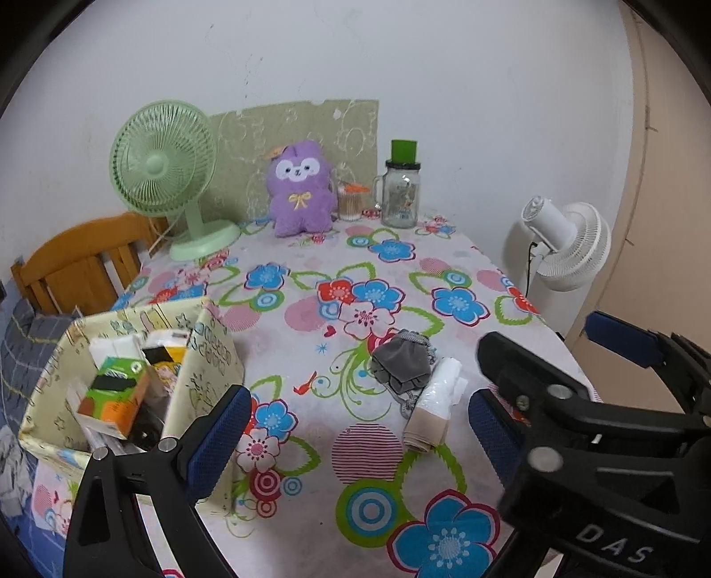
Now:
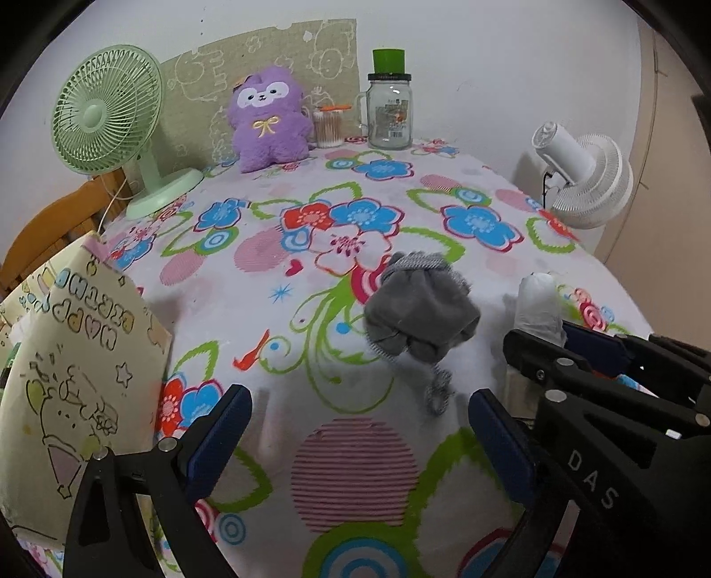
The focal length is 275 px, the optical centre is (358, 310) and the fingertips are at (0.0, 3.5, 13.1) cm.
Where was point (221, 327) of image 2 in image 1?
[281, 366]
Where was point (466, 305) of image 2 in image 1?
[424, 365]
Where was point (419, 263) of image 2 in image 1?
[409, 337]
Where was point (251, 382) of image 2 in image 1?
[306, 401]
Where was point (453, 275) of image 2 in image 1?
[428, 347]
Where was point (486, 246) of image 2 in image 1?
[459, 322]
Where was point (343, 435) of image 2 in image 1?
[361, 432]
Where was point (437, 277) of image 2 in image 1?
[416, 347]
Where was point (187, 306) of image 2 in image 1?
[252, 349]
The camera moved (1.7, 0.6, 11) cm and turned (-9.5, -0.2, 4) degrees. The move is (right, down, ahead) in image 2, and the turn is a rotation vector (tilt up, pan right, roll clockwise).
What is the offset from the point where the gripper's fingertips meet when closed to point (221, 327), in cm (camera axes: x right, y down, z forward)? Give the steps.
In image 1: (281, 366)
Lens distortion: too large to triangulate
Depth ≈ 16.8 cm
Right of the camera ≈ -9.2 cm
Down from the camera ≈ 1.1 cm
Offset = (right, down, depth) − fingertips = (-9.2, 1.1, 16.8) − (0.0, 3.5, 13.1) = (-9.2, -2.4, 3.7) cm
Between the fingers? no
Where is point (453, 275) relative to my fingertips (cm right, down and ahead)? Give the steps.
In image 1: (428, 347)
Lens distortion: small
Without the rotation = (428, 347) rotated by (9.5, 0.2, -4) degrees = (429, 296)
Disparity in x = 429 − 453 = -24 px
Pixels from centre = 429 − 358 = 71 px
Depth = (focal length × move right − pixels from centre × move ahead) / disparity = (275 × 1.7 − 71 × 11) / (-24) = (467.5 − 781) / (-24) = -313.5 / (-24) = 13.1 cm
Right of the camera ≈ 4.7 cm
Down from the camera ≈ -1.7 cm
Offset = (right, down, depth) − fingertips = (4.7, -1.7, 13.1) − (0.0, 3.5, 13.1) = (4.7, -5.2, 0.0) cm
Between the fingers? no
